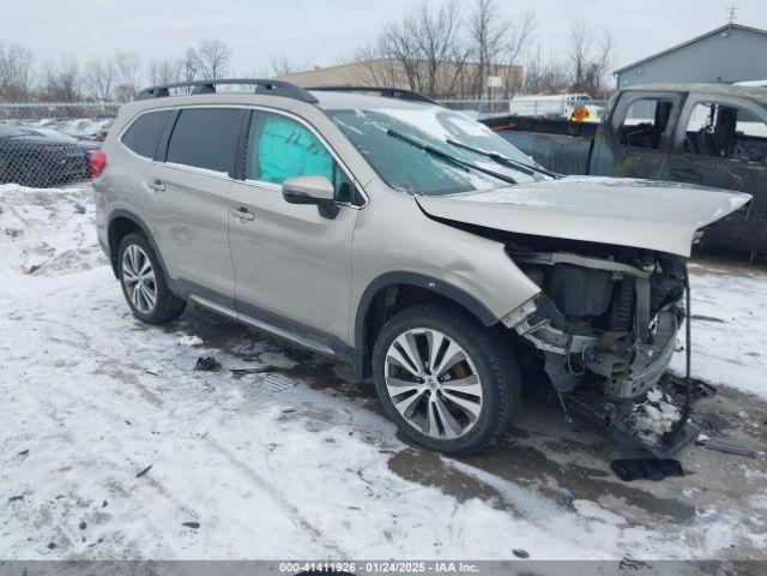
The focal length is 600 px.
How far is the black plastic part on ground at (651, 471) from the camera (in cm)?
317.8
